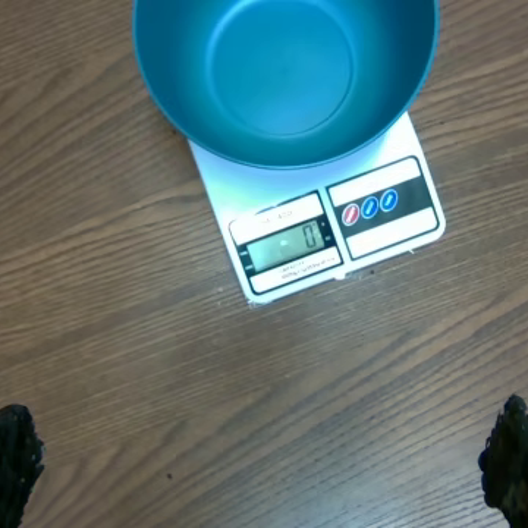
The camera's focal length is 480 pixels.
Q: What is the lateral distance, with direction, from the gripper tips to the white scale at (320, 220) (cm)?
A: Right 3.5 cm
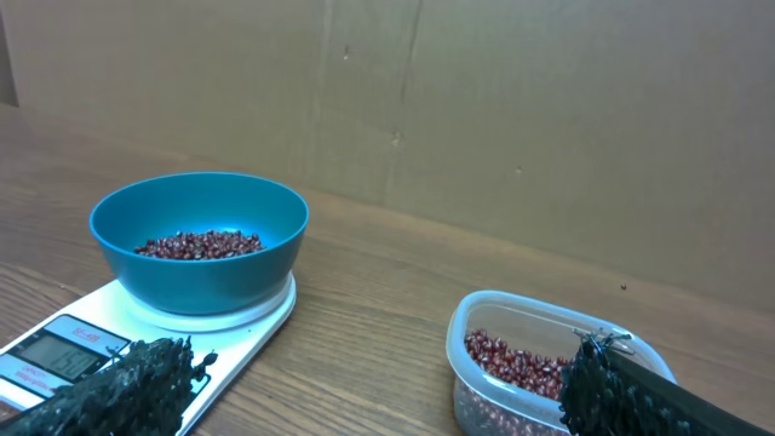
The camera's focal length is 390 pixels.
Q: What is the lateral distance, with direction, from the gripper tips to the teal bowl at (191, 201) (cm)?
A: Left 19.7 cm
